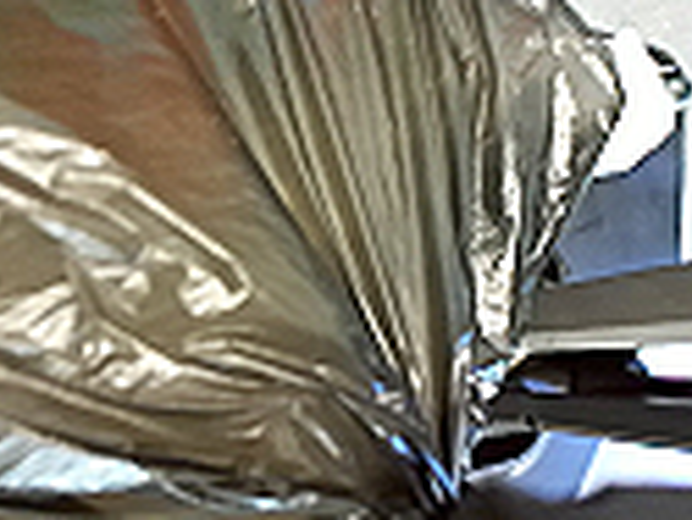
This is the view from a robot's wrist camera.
Of the spot at pixel (340, 268) and the spot at pixel (561, 257), the camera is farther from the spot at pixel (561, 257).
Between the spot at pixel (584, 240) and the spot at pixel (329, 146), the one that comes first in depth is the spot at pixel (329, 146).
The range from the camera to the spot at pixel (334, 135) is 5 inches.
The camera sees the spot at pixel (667, 224) at a depth of 23 inches.
The depth of the spot at pixel (462, 157) is 6 inches.
